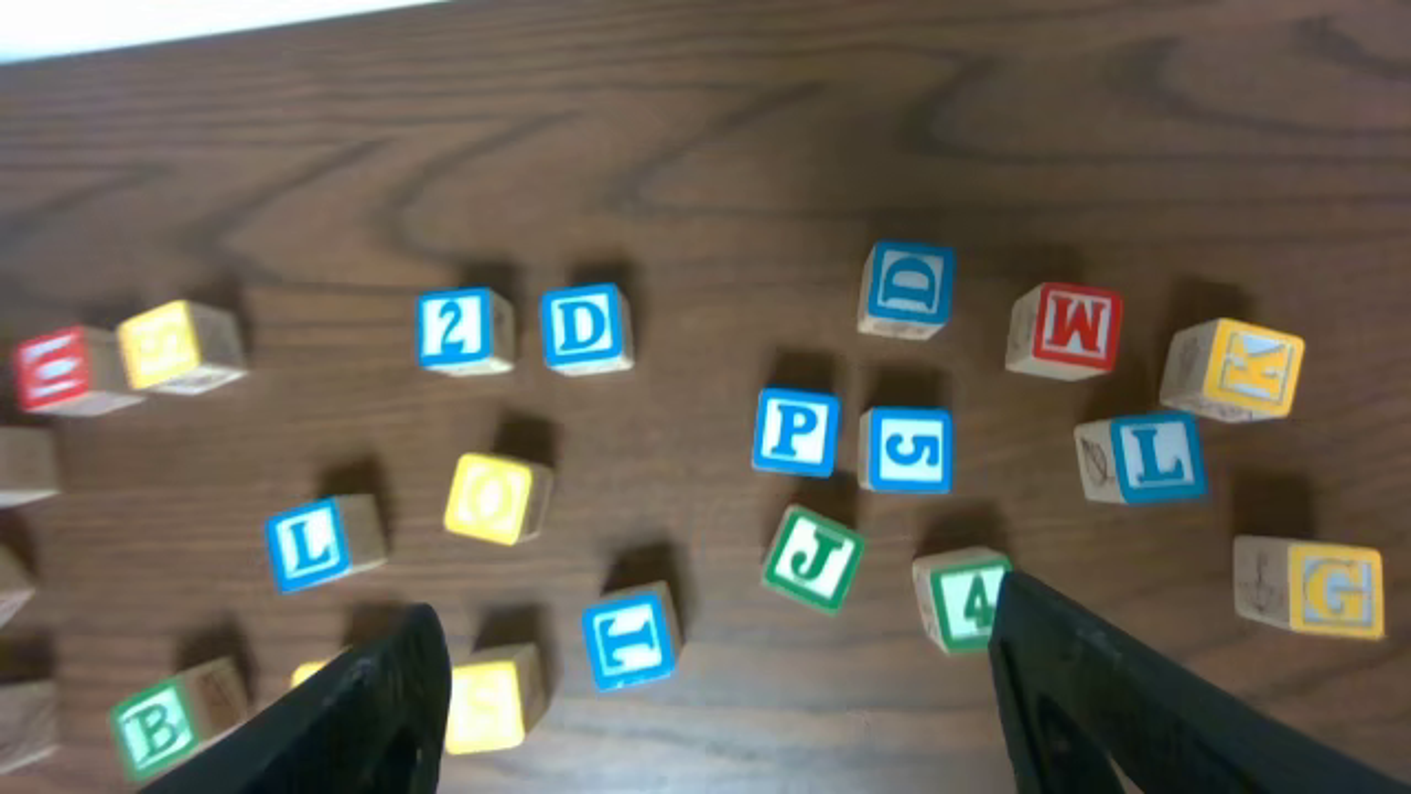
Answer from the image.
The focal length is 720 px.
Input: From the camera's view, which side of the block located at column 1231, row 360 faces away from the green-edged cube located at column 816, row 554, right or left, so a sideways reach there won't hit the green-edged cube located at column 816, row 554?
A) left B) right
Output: B) right
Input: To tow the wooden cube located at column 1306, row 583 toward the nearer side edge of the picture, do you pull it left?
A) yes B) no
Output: B) no
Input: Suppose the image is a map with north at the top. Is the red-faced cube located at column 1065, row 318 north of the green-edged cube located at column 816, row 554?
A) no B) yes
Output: B) yes
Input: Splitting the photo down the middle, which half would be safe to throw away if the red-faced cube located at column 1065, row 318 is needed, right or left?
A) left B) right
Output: A) left
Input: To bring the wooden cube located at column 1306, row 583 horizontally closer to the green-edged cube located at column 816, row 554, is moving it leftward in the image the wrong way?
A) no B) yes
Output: A) no
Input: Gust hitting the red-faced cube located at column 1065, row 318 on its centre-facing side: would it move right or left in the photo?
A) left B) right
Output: B) right
